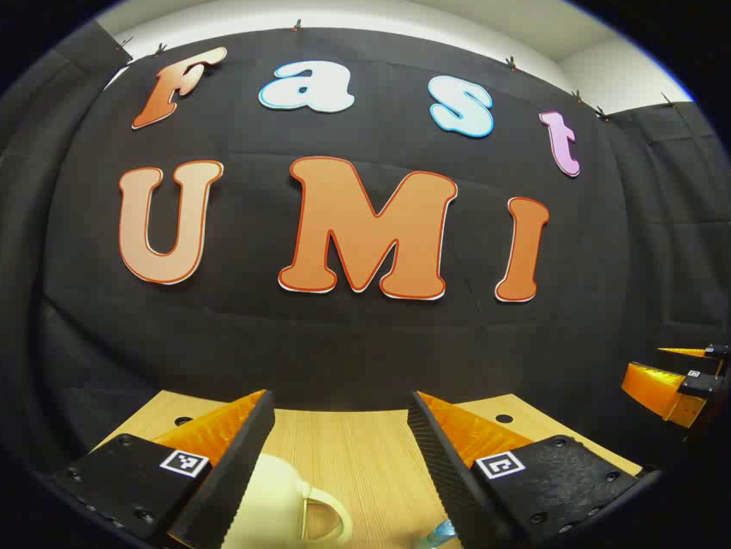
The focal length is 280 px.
Checking: how far is the point at (116, 236) from the wooden table seen at (362, 461)?
[A] 156.9 centimetres [B] 98.8 centimetres [C] 39.2 centimetres [D] 62.3 centimetres
[B] 98.8 centimetres
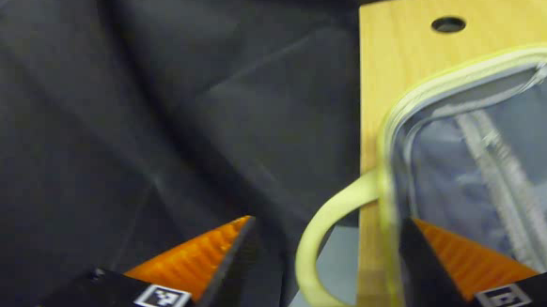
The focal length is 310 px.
Checking: how far is the wooden table seen at (527, 2) from the point at (406, 78)?
[A] 149.1 centimetres [B] 32.8 centimetres [C] 69.9 centimetres
[B] 32.8 centimetres
